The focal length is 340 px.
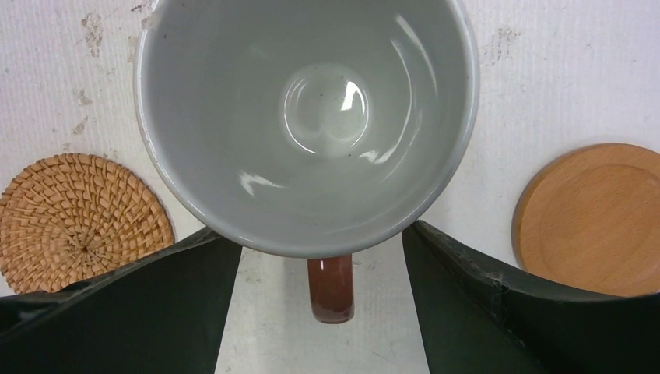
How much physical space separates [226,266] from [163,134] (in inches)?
2.60

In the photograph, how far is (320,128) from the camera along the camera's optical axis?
17.0cm

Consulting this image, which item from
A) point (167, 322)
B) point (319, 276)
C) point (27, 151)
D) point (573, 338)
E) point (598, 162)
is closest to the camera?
point (573, 338)

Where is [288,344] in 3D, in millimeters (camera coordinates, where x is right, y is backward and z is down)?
(-24, -203, 95)

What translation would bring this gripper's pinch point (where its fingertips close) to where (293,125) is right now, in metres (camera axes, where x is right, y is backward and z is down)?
(-0.014, -0.016, -0.048)

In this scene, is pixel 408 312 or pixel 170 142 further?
pixel 408 312

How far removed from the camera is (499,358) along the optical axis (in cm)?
7.1

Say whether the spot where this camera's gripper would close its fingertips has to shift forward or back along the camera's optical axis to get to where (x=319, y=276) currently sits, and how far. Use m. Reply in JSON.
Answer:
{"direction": "back", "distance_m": 0.041}

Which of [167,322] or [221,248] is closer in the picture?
[167,322]

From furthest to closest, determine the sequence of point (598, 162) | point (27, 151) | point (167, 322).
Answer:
point (27, 151), point (598, 162), point (167, 322)

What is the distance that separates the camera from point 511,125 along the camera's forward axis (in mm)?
176

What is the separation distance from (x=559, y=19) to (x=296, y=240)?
17.6cm

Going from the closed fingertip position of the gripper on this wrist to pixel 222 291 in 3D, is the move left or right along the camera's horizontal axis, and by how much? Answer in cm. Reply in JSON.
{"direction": "left", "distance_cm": 3.7}

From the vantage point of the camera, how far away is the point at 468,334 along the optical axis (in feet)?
0.282

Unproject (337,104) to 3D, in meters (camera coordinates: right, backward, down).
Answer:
(0.005, -0.168, -0.041)

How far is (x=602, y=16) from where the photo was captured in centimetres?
16.5

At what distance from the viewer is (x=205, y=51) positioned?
3.68 inches

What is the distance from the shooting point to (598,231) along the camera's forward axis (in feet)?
0.579

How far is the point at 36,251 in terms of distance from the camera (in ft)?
0.644

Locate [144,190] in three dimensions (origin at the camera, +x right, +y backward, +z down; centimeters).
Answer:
(-10.2, -18.8, 0.2)

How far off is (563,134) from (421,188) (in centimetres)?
13.7

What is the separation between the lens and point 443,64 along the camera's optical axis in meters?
0.086

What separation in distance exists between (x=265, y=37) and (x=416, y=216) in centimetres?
7.9

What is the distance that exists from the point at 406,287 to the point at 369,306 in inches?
0.96

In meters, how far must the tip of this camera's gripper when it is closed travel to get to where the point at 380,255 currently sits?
0.057

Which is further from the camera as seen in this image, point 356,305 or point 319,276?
point 356,305

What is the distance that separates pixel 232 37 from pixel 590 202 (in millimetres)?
189
